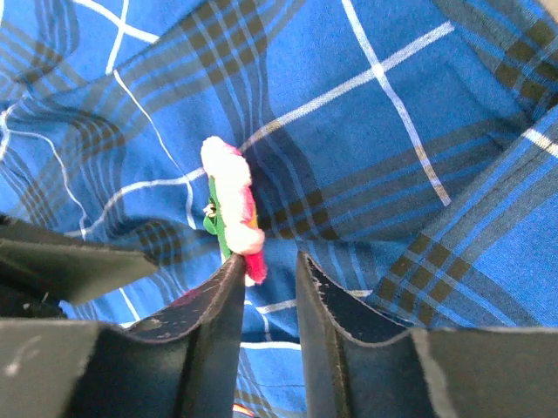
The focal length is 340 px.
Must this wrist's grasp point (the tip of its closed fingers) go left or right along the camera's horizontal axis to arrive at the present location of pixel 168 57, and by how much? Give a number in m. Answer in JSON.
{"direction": "left", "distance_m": 0.051}

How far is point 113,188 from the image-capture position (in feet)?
0.709

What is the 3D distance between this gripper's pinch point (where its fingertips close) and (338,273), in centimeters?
3.6

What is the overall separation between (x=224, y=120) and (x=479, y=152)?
11.2 cm

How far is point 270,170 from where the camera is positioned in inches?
6.37

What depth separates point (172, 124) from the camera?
0.179 meters

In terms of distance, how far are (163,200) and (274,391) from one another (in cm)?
12.2

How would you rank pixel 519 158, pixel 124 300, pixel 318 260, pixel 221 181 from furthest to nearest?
pixel 124 300
pixel 318 260
pixel 221 181
pixel 519 158

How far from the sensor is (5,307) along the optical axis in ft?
0.588

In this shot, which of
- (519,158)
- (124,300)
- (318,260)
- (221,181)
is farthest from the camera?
(124,300)

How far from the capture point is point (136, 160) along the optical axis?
0.670 ft

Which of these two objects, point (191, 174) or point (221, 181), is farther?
point (191, 174)

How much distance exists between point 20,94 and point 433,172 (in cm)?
23.1

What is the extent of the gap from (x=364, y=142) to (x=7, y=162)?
0.992 ft

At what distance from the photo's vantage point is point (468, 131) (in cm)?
12.0

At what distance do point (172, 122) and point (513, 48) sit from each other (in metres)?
0.149

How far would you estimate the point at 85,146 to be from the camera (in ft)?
0.760

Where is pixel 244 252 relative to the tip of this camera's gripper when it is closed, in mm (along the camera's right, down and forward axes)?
(-9, -5, -19)

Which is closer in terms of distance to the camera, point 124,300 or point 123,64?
point 123,64

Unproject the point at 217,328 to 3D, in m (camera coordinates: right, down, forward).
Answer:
(-0.014, 0.026, 0.075)

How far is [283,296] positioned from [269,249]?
25 mm

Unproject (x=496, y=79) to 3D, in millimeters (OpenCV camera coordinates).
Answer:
(72, -44, 112)

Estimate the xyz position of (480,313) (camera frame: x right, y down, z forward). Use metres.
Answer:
(0.068, 0.035, 0.114)

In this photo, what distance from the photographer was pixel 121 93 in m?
0.188

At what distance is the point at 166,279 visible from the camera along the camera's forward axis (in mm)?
224

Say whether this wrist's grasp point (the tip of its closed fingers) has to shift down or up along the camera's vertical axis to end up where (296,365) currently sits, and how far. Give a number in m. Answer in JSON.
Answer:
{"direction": "down", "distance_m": 0.058}

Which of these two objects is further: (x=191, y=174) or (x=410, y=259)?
(x=191, y=174)
